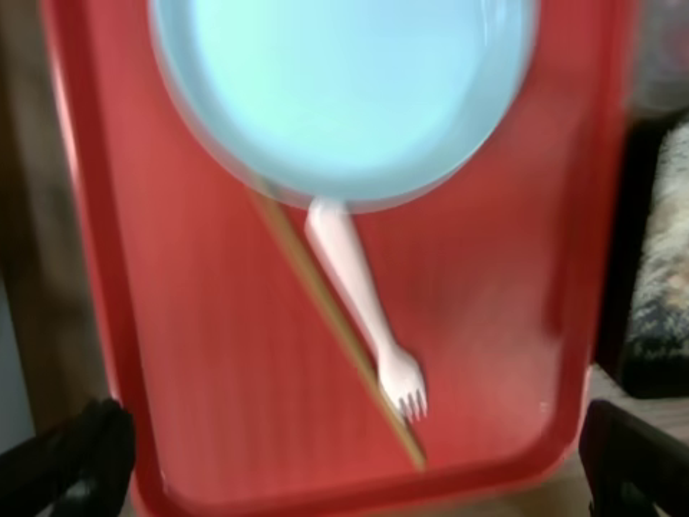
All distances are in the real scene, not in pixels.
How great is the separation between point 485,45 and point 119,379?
26.9 cm

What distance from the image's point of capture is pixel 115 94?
22.9cm

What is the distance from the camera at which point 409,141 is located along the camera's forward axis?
10.02 inches

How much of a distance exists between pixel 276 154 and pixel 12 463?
0.20m

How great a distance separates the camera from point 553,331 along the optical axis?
0.31m

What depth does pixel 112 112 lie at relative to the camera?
0.23 meters

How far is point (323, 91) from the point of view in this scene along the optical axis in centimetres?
24.3

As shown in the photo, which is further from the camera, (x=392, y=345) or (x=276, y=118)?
(x=392, y=345)

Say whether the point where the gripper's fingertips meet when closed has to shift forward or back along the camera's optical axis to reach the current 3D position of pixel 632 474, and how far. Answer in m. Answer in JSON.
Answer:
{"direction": "back", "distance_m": 0.019}

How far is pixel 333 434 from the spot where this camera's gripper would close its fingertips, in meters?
0.22

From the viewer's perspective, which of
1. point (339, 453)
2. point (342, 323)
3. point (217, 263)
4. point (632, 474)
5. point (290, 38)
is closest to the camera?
point (632, 474)

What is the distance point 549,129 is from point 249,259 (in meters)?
0.19

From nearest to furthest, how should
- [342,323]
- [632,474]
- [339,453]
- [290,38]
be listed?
[632,474]
[290,38]
[342,323]
[339,453]

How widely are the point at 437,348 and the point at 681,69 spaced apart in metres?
0.22

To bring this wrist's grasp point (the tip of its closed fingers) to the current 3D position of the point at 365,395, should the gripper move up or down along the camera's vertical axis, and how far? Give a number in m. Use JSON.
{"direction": "down", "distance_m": 0.054}

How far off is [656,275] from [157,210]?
0.32 metres

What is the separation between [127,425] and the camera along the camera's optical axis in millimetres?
96

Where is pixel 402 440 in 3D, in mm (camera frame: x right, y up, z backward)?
(39, -123, -313)

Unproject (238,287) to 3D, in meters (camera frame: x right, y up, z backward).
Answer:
(-0.060, -0.017, -0.266)

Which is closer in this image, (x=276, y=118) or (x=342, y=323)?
(x=276, y=118)

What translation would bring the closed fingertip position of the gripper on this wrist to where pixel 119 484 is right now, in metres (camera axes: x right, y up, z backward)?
(-0.046, -0.010, 0.003)

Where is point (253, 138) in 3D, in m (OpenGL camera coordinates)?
(-0.047, 0.061, -0.241)

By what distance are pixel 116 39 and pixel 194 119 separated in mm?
49

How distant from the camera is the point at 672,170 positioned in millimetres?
293

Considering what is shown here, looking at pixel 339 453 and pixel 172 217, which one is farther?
pixel 339 453

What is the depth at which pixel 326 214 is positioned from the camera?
10.09 inches

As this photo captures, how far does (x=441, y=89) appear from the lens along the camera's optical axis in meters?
0.25
